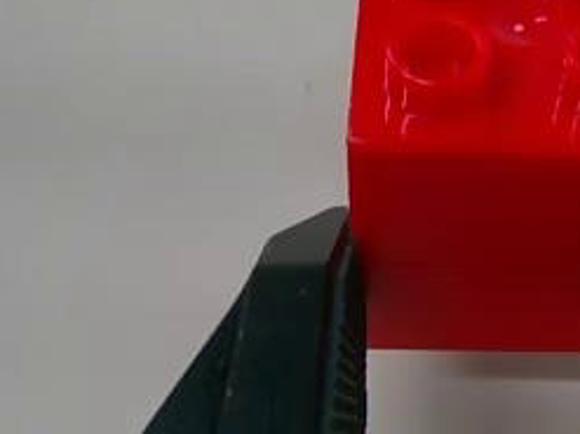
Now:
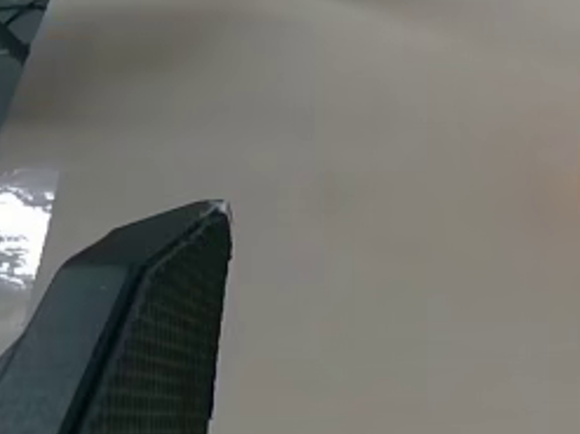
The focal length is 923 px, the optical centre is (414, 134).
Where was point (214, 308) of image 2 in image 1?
on the gripper
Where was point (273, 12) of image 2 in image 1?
out of view
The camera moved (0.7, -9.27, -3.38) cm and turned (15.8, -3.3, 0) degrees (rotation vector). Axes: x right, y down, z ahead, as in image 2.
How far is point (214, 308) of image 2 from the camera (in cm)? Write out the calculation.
In image 1: it moves with the camera, so can't triangulate
Depth by eye ~ 9.1 cm
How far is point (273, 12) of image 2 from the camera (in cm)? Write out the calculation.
In image 1: out of view, so can't triangulate
Depth by eye ~ 37.5 cm
